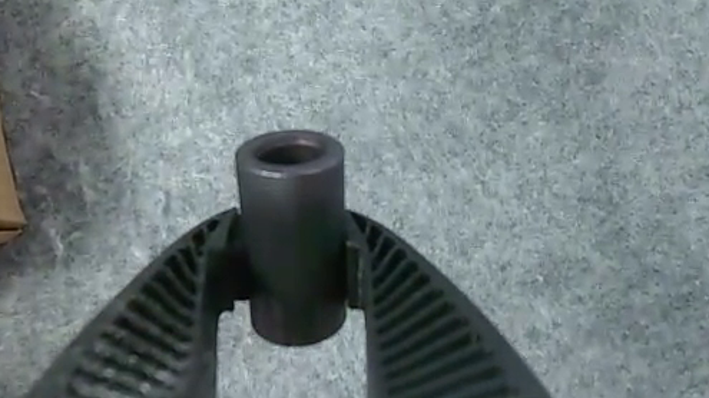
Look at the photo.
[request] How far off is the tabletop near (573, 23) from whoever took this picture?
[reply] 0.274 meters
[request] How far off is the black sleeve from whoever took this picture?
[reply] 0.118 meters
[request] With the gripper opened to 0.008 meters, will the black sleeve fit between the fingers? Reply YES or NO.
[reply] NO
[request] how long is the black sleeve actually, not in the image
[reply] 0.043 meters
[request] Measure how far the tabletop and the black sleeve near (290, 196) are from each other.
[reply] 0.200 meters
